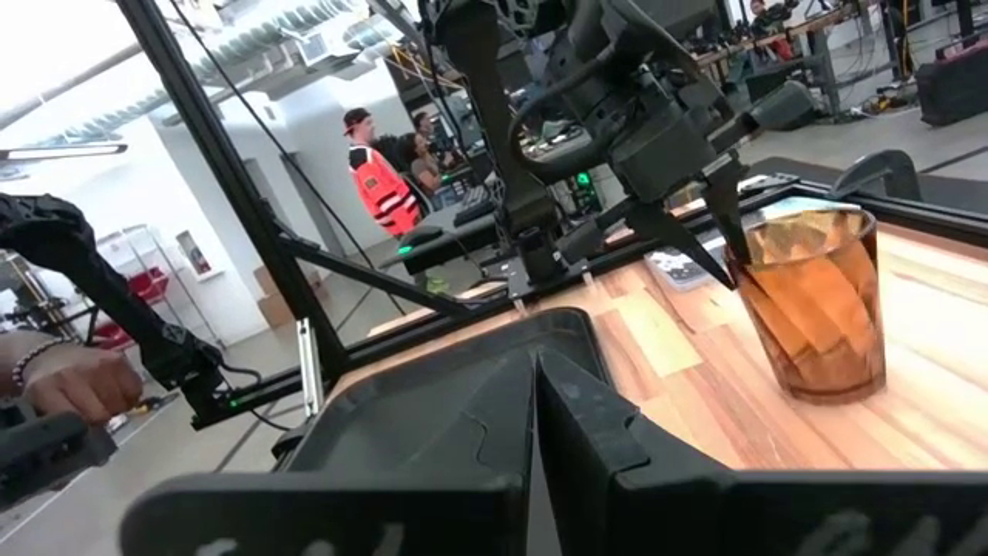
Is the cup at (x=808, y=283) less than 0.1 m from where the fingers end? Write 1 for yes and 0 for no.
0
